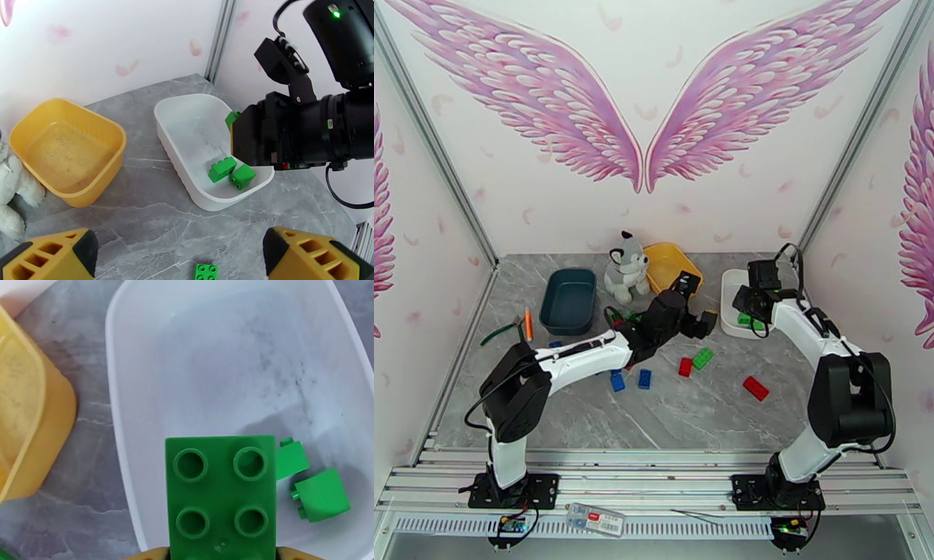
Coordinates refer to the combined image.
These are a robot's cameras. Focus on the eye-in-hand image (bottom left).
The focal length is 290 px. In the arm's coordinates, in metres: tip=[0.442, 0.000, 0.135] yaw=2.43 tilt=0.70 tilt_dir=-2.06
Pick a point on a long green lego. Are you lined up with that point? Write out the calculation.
Long green lego: pixel (221, 521)
Where the gripper would land, going straight down: (226, 559)
Gap right in the picture ≈ 0.002 m
Gap up in the picture ≈ 0.018 m
Picture right, in the arm's axes = (cos(yaw), sin(yaw)) = (cos(2.43), sin(2.43)) = (-0.757, 0.653)
Picture up, in the arm's axes = (-sin(yaw), cos(yaw)) = (-0.653, -0.757)
Move = gap right × picture right + gap up × picture up = 0.002 × (-0.757, 0.653) + 0.018 × (-0.653, -0.757) = (-0.013, -0.012) m
Target = tip + move = (0.442, 0.000) + (-0.013, -0.012) = (0.429, -0.012) m
Distance to move = √((-0.013)² + (-0.012)²) = 0.018 m
Lined up (within 0.02 m)? 0.018 < 0.02, so yes
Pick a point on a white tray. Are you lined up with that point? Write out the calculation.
White tray: pixel (132, 412)
Where the gripper would land, going straight down: (226, 559)
Gap right in the picture ≈ -0.076 m
Gap up in the picture ≈ 0.072 m
Picture right, in the arm's axes = (cos(yaw), sin(yaw)) = (cos(2.43), sin(2.43)) = (-0.757, 0.653)
Picture up, in the arm's axes = (-sin(yaw), cos(yaw)) = (-0.653, -0.757)
Move = gap right × picture right + gap up × picture up = -0.076 × (-0.757, 0.653) + 0.072 × (-0.653, -0.757) = (0.011, -0.104) m
Target = tip + move = (0.442, 0.000) + (0.011, -0.104) = (0.453, -0.104) m
Distance to move = √(0.011² + (-0.104)²) = 0.105 m
Lined up (within 0.02 m)? 0.105 ≥ 0.02, so no
